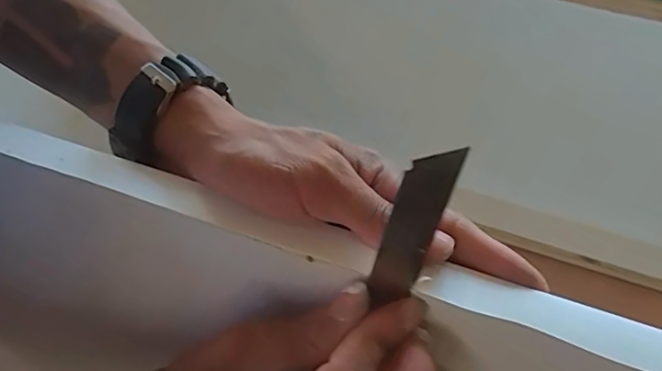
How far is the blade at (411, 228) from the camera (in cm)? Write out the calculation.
Endpoints: (440, 152), (378, 307)
True size ≈ 5.7 cm
Apparent size = sqrt((440 - 378)^2 + (307 - 152)^2) = 167 px
Focal length ≈ 540 px
Distance = focal length * true size / apparent size = 540 * 5.7 / 167 = 18.4 cm
